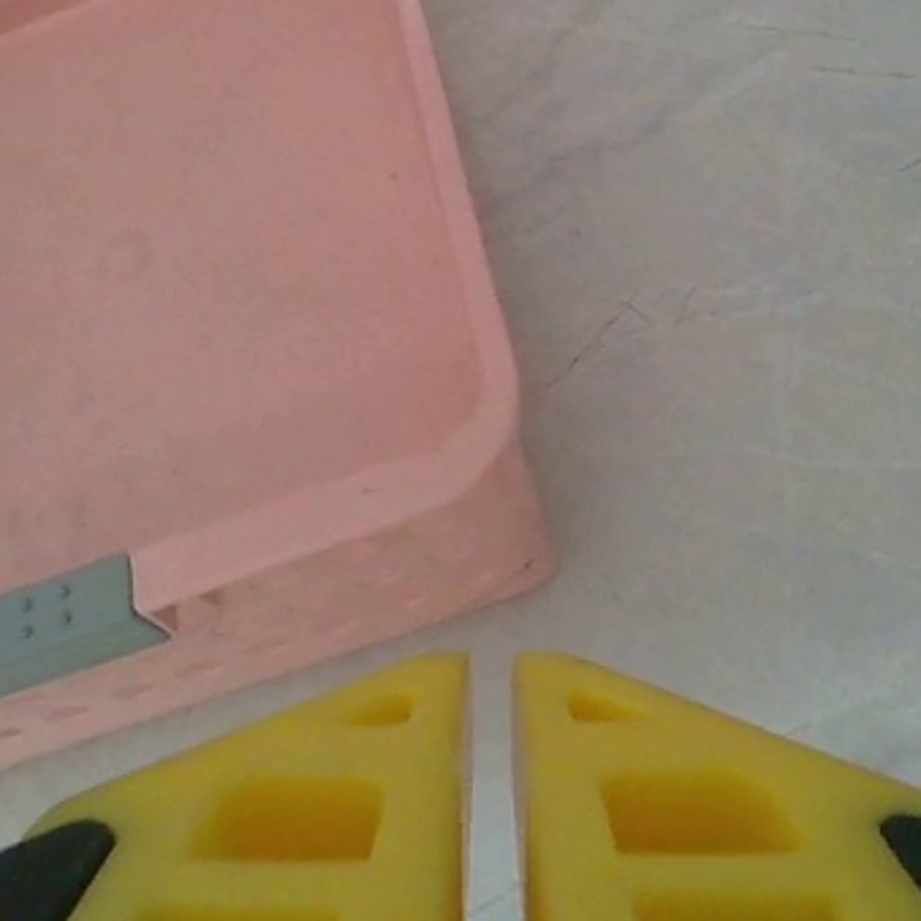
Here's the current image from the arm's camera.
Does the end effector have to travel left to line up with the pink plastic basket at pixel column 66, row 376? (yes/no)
Yes.
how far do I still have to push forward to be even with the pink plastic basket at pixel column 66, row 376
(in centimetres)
18.6 cm.
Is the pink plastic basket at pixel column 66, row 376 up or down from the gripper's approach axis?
Down.
